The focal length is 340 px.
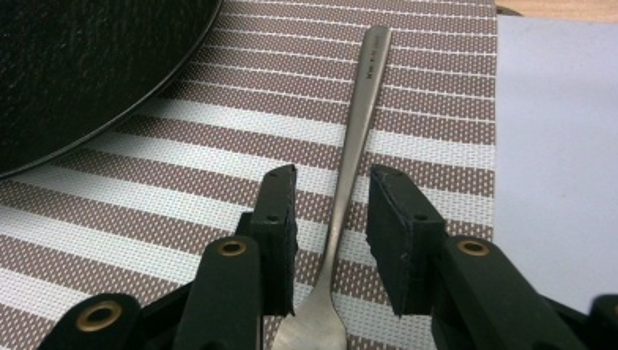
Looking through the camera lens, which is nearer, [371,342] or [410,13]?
[371,342]

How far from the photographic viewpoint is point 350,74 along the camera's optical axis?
161mm

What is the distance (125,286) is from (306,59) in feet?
0.412

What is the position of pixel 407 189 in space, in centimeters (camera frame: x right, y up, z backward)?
(2.4, -0.4, -8.5)

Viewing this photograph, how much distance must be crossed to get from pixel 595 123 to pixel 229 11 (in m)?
0.184

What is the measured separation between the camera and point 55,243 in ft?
0.432

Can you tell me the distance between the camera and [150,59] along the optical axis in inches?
6.21

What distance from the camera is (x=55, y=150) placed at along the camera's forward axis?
12.4 centimetres

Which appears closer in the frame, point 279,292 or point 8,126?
point 279,292

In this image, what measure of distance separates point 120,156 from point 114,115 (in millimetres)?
24

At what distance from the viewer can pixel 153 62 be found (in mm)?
155

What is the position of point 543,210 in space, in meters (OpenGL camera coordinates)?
(0.083, -0.013, -0.122)

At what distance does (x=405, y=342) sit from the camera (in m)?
0.106

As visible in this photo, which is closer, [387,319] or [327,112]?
[387,319]

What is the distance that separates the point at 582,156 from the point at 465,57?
0.064 metres

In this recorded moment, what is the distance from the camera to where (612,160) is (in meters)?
0.129

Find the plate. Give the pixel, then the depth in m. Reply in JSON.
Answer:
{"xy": [65, 68], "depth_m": 0.171}

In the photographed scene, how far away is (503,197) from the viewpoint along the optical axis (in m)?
0.125

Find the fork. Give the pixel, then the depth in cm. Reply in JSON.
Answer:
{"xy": [352, 153], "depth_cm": 13.6}
